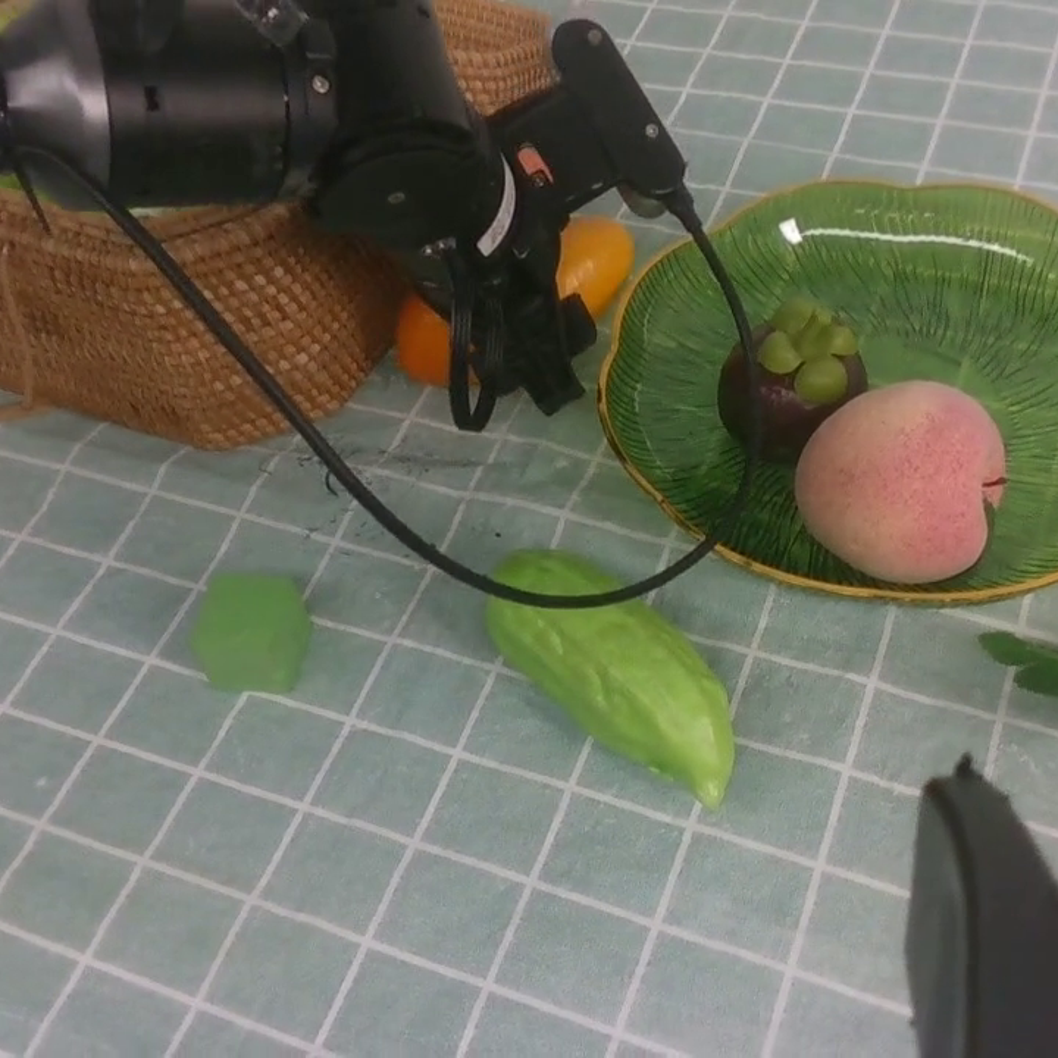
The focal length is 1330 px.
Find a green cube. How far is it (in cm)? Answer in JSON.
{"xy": [253, 626], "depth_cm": 52.7}
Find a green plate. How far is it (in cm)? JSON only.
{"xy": [991, 303], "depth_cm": 62.3}
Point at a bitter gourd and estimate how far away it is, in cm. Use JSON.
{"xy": [606, 659], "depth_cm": 49.3}
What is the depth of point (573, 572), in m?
0.519
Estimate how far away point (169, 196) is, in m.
0.401
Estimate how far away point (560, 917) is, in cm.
47.8
